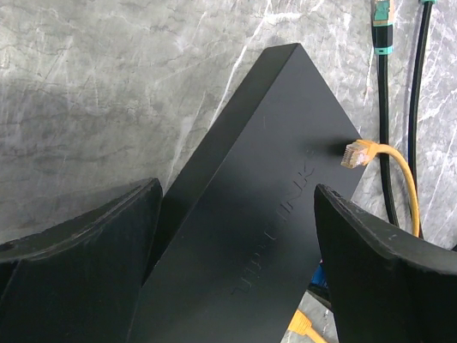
lateral correction for the yellow plug @ column 300, row 324:
right: 0.038 m
